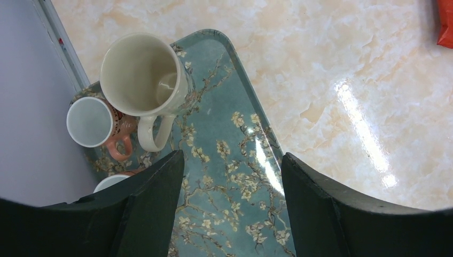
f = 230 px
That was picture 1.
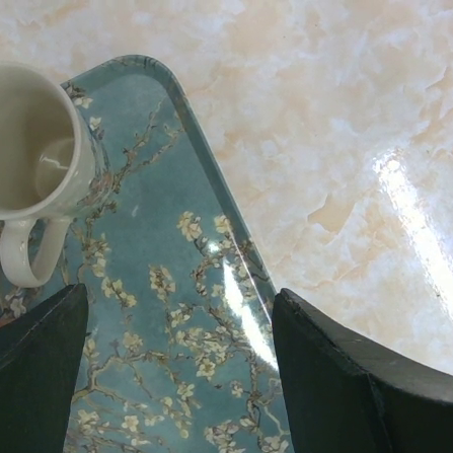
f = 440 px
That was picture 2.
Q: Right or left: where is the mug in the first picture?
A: left
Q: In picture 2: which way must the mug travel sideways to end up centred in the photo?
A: right
